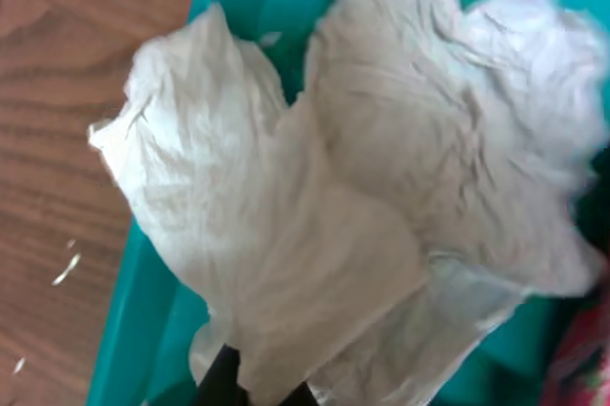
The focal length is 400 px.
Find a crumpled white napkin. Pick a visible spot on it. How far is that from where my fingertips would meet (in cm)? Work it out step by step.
Where the fingertips would meet: pixel (251, 352), depth ≈ 9.5 cm
Crumpled white napkin: pixel (351, 223), depth ≈ 10.3 cm
Ahead = object depth - fingertip depth = 10.3 - 9.5 = 0.8 cm
Right of the fingertips ≈ 2.6 cm
Down from the fingertips ≈ -3.1 cm
Straight-line distance = √(ahead² + right² + down²) = √(0.8² + 2.6² + (-3.1)²) = 4.1 cm
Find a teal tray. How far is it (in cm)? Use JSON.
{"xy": [126, 345], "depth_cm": 13.6}
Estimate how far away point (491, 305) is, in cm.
10.8
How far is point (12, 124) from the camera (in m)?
0.139
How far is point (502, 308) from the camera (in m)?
0.108
